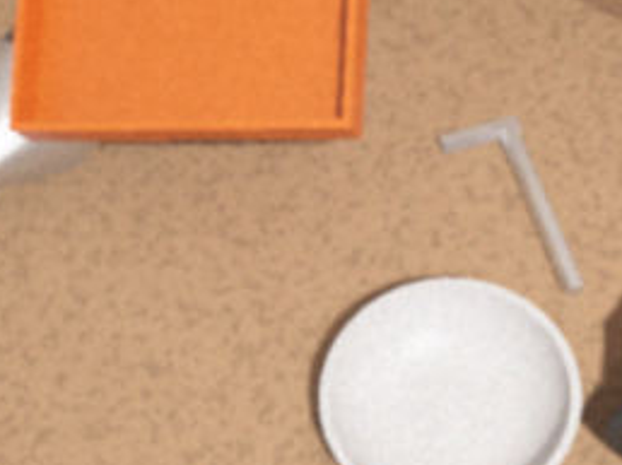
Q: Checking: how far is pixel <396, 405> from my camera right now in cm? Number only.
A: 44.5
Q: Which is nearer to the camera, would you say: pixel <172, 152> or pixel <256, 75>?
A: pixel <256, 75>
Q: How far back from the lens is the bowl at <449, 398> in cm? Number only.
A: 44.4
